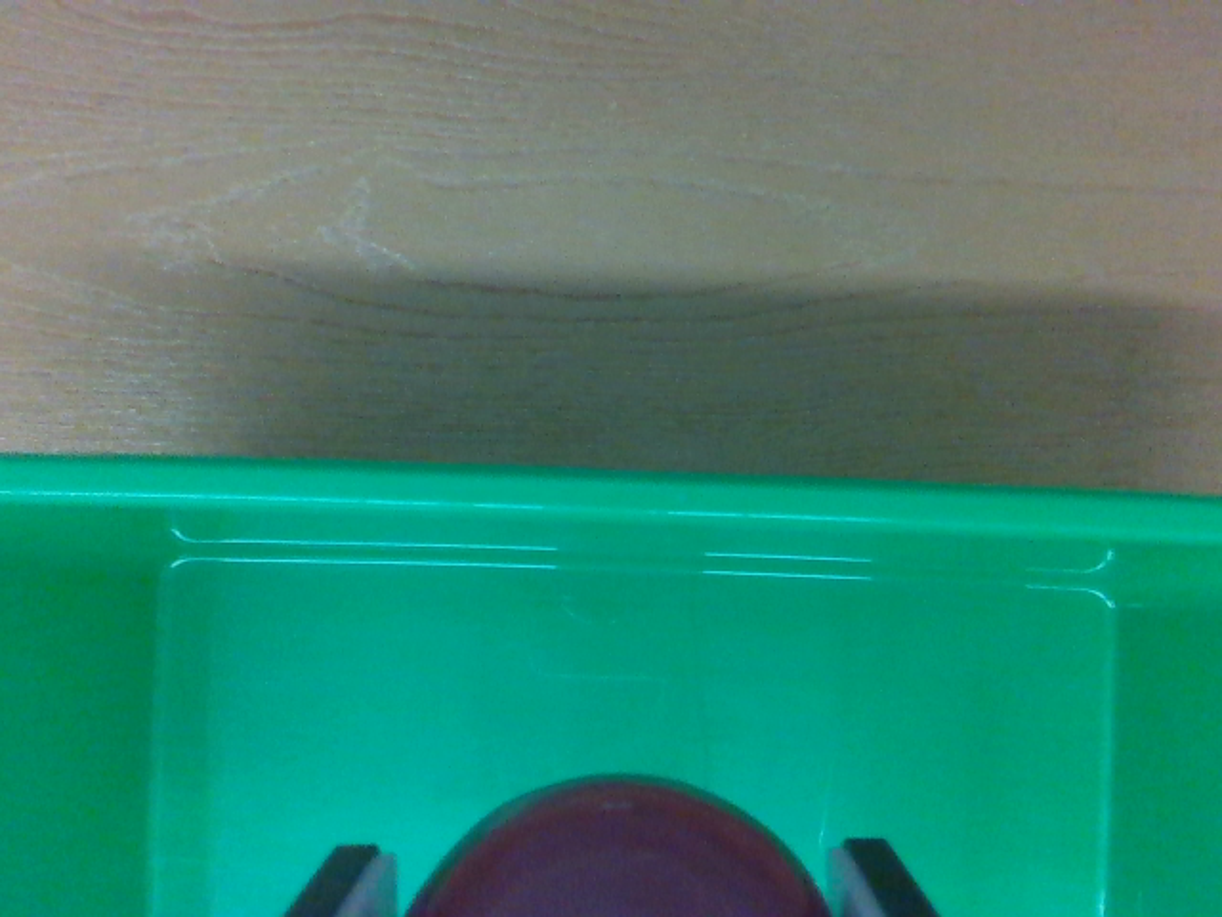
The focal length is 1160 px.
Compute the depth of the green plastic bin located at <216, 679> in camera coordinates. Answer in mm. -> 416 millimeters
